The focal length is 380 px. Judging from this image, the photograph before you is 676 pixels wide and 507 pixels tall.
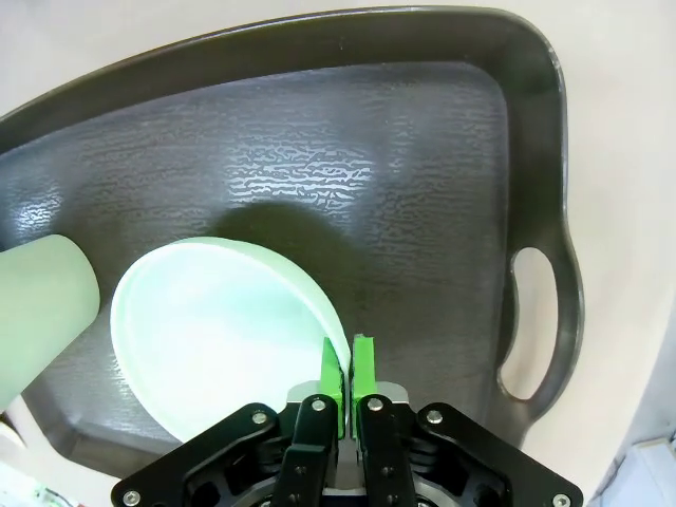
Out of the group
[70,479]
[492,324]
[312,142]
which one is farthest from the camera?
[70,479]

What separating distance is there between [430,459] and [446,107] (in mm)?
139

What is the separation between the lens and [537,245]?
157 millimetres

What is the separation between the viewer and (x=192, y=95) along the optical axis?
0.165 metres

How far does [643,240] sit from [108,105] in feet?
0.979

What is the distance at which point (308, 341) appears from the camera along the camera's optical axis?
6.18 inches

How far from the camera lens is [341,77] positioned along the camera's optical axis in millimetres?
156

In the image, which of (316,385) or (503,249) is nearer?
(316,385)

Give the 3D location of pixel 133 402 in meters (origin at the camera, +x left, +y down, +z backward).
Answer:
(0.152, 0.106, -0.243)

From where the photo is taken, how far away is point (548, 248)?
0.151m

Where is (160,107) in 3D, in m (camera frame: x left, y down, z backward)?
(0.090, -0.077, -0.169)

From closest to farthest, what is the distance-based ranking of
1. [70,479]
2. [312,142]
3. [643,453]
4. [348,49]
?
1. [348,49]
2. [312,142]
3. [70,479]
4. [643,453]

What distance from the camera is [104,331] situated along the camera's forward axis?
222 mm

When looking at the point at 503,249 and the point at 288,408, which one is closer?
the point at 288,408

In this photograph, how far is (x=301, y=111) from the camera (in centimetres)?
16.3

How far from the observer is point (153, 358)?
16.2 centimetres

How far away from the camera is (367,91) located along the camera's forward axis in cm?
15.7

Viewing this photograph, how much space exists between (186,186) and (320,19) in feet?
0.341

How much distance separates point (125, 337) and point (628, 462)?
2.106 metres

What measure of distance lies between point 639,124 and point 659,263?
0.267ft

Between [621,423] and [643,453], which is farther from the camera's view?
[643,453]

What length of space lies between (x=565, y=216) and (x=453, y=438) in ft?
0.343

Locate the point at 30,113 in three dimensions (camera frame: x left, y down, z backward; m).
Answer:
(0.177, -0.084, -0.157)
